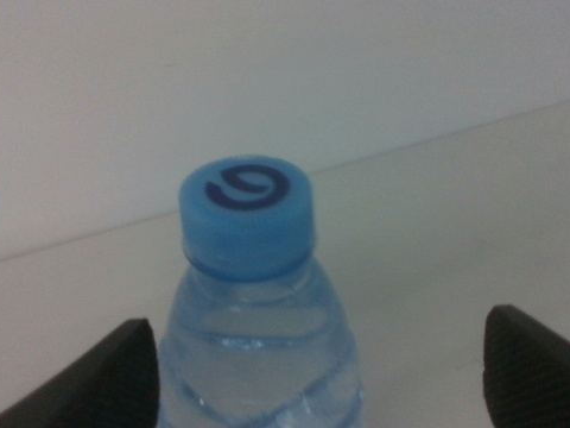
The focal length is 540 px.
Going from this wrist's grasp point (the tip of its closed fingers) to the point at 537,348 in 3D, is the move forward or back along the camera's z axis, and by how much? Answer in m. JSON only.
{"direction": "back", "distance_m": 0.025}

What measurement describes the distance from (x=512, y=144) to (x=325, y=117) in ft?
0.741

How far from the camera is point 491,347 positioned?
11.2 centimetres

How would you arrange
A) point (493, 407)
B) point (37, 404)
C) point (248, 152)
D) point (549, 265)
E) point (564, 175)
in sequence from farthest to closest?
point (564, 175) > point (248, 152) > point (549, 265) > point (493, 407) > point (37, 404)

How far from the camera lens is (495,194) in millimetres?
463

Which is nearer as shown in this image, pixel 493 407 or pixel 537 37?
pixel 493 407

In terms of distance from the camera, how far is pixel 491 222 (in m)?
0.423

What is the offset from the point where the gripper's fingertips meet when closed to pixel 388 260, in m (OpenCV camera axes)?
(0.066, 0.003, 0.266)

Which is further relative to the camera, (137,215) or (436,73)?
(436,73)

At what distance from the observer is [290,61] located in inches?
15.88

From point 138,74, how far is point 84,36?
39 mm

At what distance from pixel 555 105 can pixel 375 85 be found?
0.854 ft

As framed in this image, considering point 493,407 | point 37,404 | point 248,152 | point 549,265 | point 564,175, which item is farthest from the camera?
point 564,175

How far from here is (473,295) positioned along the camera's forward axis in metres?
0.351

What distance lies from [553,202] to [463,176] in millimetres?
81

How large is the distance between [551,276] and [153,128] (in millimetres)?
295

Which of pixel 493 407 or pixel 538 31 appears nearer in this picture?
pixel 493 407

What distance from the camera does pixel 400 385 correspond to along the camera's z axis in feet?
0.958

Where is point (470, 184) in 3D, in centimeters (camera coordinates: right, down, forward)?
(16.8, -2.6, 48.0)

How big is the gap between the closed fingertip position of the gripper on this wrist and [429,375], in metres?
0.201

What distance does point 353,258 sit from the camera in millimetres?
390

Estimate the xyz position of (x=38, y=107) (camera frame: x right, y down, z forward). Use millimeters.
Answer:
(-154, -67, 345)

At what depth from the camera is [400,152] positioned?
1.703ft

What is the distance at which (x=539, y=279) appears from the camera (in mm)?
362

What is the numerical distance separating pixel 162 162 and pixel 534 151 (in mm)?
364

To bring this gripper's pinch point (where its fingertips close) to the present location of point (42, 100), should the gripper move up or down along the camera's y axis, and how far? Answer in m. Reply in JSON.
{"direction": "up", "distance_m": 0.102}

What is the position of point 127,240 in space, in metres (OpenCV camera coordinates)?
(-0.117, 0.020, 0.408)
